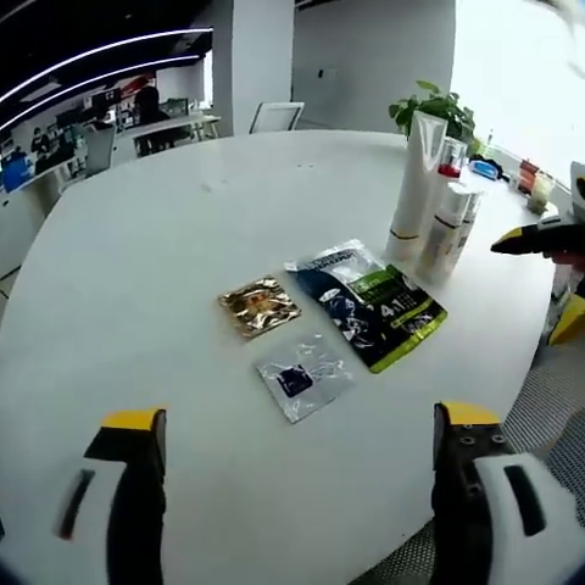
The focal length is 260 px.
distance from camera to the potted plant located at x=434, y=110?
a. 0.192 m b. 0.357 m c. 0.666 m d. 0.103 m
c.
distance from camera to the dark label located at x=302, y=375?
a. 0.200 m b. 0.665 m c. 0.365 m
a.
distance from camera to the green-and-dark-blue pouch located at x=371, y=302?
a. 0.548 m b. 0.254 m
b.
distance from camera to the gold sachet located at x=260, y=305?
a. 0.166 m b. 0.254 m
b.
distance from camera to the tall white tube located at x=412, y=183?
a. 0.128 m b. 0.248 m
b.
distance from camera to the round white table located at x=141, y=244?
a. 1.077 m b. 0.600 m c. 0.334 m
c.
